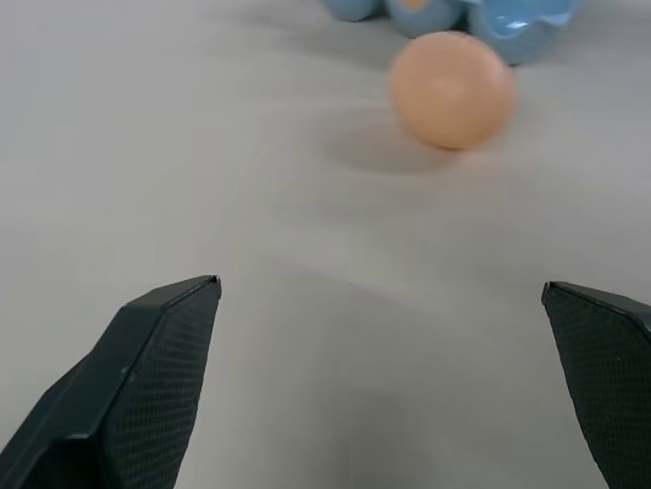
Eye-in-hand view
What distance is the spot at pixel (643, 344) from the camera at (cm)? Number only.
6.7
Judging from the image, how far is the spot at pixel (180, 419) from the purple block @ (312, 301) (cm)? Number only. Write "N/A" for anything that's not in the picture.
N/A
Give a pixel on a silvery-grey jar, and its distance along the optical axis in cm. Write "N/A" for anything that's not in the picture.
N/A
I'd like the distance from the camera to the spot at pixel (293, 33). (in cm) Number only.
27.3
